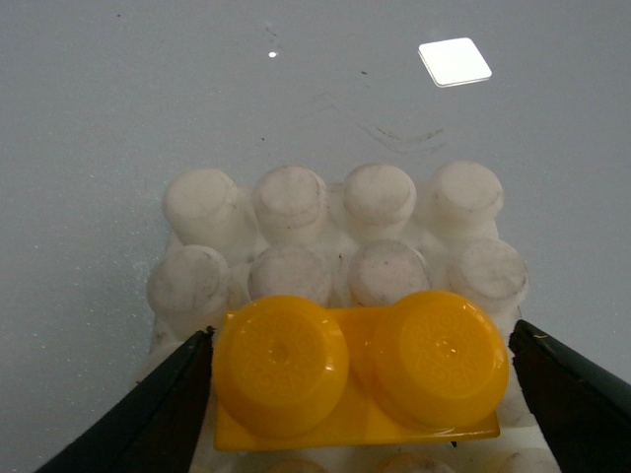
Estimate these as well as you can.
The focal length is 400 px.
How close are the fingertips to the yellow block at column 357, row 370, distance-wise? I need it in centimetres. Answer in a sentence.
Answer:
The gap is 1.6cm.
